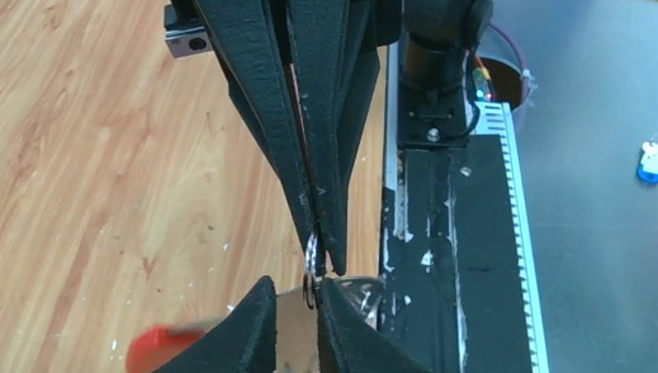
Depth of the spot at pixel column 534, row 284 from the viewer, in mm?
Around 469 mm.
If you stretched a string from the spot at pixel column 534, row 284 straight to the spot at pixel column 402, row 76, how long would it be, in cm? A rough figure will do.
The distance is about 26 cm.
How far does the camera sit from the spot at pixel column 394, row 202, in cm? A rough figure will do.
I'd estimate 52 cm.
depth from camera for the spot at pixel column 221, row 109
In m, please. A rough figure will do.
Roughly 0.59 m.
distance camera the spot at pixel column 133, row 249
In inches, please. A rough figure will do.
Estimated at 19 in.
